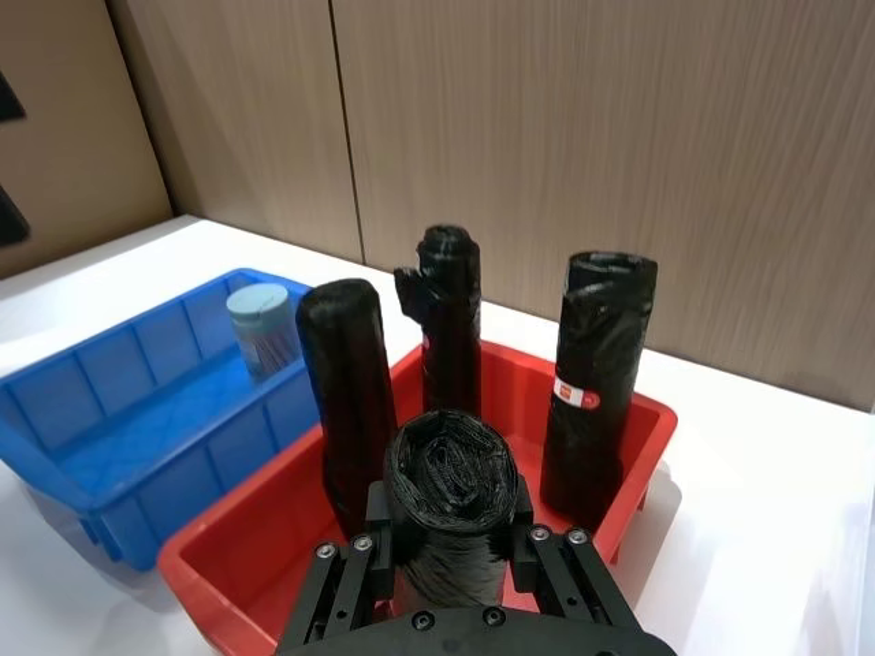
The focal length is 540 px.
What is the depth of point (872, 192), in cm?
34.6
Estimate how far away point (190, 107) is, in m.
0.711
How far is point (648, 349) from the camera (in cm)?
49.5
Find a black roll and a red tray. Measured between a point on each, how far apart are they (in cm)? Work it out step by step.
Black roll: at (338, 317), depth ≈ 25.1 cm
Red tray: at (235, 566), depth ≈ 28.4 cm
Offset in the image plane ≈ 14.5 cm
Depth offset = 28.4 - 25.1 = 3.3 cm
Distance = sqrt(offset in the image plane^2 + depth offset^2) = sqrt(14.5^2 + 3.3^2) = 14.9 cm
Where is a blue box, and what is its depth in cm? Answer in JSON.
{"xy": [138, 424], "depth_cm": 42.9}
